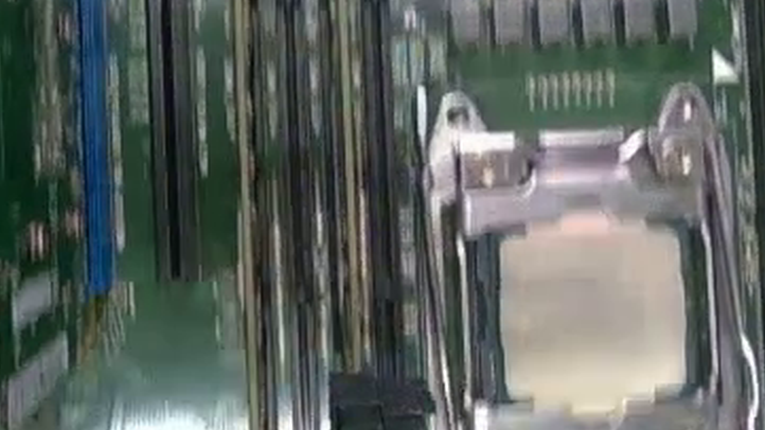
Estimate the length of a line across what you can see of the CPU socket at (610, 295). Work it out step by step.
Actual size ≈ 7.6 cm
Opposite edges: (423, 303), (741, 291)
Size in the image = sqrt((741 - 423)^2 + (303 - 291)^2) = 318 px
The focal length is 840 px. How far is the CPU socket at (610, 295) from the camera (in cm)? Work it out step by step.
Distance = focal length * actual size / size in the image = 840 * 7.6 / 318 = 20.1 cm
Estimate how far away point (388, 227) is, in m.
0.200
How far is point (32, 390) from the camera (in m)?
0.150
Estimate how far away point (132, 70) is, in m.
0.201
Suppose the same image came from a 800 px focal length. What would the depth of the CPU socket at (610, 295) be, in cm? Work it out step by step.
Distance = focal length * actual size / size in the image = 800 * 7.6 / 318 = 19.1 cm
